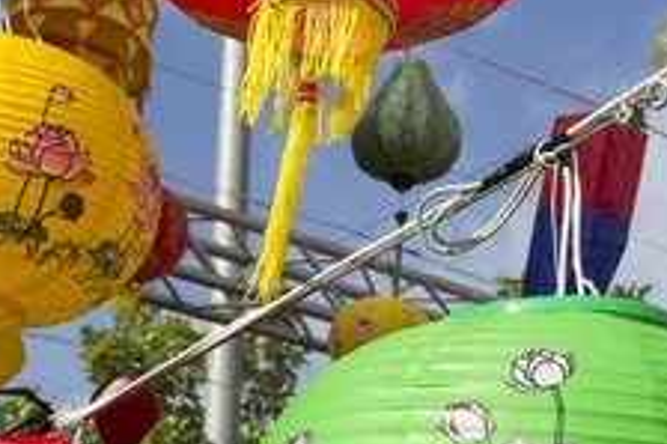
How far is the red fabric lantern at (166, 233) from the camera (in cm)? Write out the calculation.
Endpoints: (173, 193), (140, 287)
Physical span ≈ 27.8 cm
Span in the image = √((173 - 140)² + (287 - 193)²) = 100 px
Focal length ≈ 1720 px
Depth = focal length × physical span / span in the image = 1720 × 27.8 / 100 = 478.2 cm
